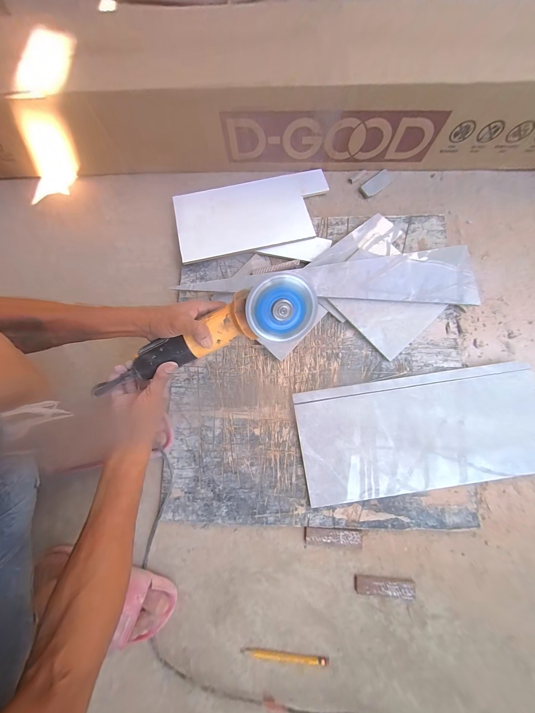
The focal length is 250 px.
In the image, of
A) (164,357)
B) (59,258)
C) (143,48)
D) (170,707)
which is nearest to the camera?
(164,357)

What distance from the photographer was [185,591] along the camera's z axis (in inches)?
17.37

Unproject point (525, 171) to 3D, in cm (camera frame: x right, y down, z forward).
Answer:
(60.1, -43.1, 59.2)

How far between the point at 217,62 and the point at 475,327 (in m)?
0.701

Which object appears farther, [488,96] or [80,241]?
[80,241]

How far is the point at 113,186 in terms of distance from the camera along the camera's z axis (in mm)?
643

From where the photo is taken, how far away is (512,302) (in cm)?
53.1

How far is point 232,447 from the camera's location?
482 mm

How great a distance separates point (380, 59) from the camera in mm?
462

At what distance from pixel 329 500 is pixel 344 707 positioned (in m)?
0.306

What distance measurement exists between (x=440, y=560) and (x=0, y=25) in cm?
135.5

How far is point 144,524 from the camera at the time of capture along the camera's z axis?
44.1 cm

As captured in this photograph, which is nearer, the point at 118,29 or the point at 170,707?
the point at 170,707

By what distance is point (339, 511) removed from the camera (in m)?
0.457

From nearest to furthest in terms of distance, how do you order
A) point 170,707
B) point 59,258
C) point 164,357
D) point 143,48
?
point 164,357, point 170,707, point 143,48, point 59,258

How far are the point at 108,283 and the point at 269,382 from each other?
0.432 meters

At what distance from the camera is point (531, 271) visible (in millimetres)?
535

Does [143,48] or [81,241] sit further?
[81,241]

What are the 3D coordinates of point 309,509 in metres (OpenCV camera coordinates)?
(0.076, 0.275, 0.458)

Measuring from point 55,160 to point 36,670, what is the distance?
880mm

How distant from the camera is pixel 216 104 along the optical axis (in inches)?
18.88

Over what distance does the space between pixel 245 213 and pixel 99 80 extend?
399mm

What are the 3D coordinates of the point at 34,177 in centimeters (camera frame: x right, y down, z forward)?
(-58.4, -44.9, 63.6)
